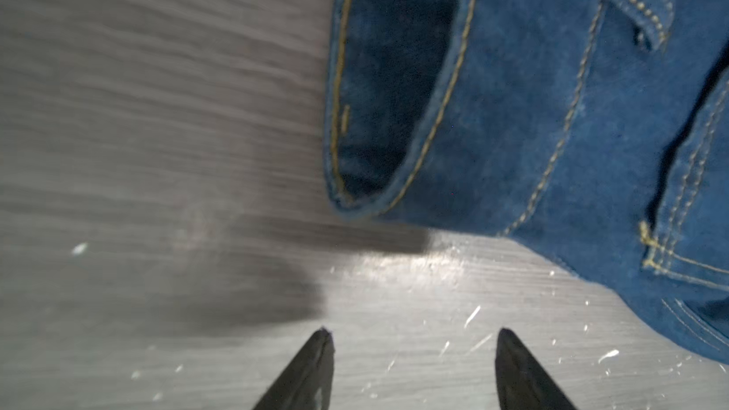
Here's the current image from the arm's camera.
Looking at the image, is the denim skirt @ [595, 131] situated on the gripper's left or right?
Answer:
Right.
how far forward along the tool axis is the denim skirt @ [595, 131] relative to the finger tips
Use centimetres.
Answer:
3 cm.
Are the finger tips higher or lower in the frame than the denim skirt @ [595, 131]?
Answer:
Lower.
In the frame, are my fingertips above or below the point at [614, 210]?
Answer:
Below.
